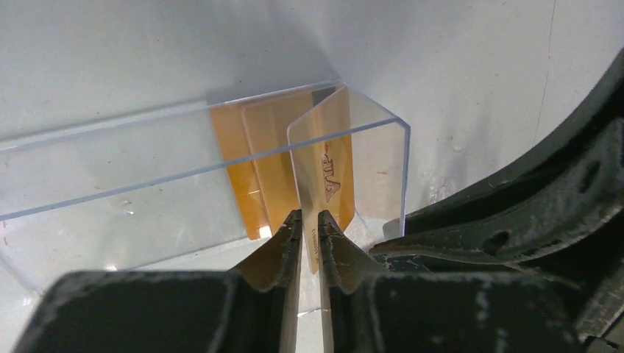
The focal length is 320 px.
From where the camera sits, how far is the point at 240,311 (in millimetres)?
39

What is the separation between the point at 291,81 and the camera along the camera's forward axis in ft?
0.517

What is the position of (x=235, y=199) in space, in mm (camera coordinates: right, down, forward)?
(-46, 13, 184)

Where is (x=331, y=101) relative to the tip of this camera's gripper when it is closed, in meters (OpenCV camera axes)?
(0.011, -0.058, 0.016)

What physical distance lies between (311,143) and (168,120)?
0.071 m

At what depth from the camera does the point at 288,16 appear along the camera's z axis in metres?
0.142

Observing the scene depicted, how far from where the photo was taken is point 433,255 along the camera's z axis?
119 millimetres

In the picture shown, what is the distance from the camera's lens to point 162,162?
0.525 ft

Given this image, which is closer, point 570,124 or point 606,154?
point 606,154

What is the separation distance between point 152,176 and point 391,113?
5.27 inches

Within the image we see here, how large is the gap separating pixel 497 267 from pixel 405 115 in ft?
0.366

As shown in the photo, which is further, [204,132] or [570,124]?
[204,132]

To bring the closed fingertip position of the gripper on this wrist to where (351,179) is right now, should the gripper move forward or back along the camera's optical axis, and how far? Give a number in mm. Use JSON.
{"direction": "forward", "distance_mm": 49}

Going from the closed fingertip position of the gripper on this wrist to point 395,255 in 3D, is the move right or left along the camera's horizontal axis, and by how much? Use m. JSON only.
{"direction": "right", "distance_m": 0.037}

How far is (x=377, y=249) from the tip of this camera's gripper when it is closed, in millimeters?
35

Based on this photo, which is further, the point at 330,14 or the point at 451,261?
the point at 330,14

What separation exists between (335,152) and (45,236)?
15.9cm

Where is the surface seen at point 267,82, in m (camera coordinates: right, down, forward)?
(-0.023, -0.046, 0.155)

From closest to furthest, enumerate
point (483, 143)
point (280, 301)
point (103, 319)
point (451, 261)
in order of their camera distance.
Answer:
point (103, 319) < point (280, 301) < point (451, 261) < point (483, 143)

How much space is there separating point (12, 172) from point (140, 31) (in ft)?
0.292

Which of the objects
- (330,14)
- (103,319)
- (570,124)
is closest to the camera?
(103,319)

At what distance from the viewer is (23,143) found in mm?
138

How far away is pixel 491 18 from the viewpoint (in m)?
0.170

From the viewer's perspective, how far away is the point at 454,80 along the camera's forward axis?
18.4cm

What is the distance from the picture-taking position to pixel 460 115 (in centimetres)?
19.8

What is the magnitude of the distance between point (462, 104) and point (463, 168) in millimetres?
50

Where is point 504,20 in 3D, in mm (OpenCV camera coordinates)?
(105, -86, 173)
